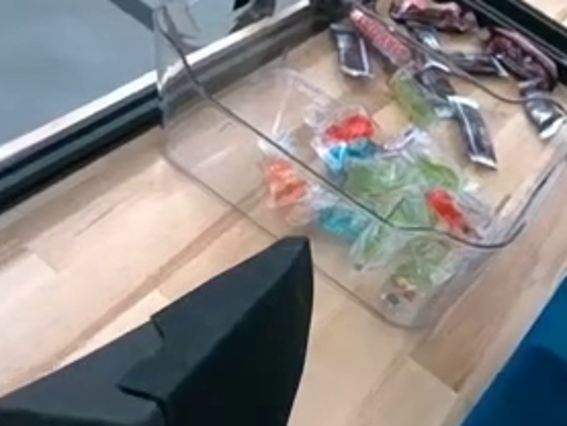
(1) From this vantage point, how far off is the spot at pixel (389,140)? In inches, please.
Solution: 20.4
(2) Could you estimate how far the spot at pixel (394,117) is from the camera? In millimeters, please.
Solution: 554
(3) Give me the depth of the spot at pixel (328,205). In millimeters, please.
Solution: 471
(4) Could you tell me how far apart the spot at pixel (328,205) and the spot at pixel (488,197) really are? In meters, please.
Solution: 0.135
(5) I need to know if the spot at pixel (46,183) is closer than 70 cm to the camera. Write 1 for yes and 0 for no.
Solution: 1
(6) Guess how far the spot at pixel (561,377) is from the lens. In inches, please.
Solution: 16.5
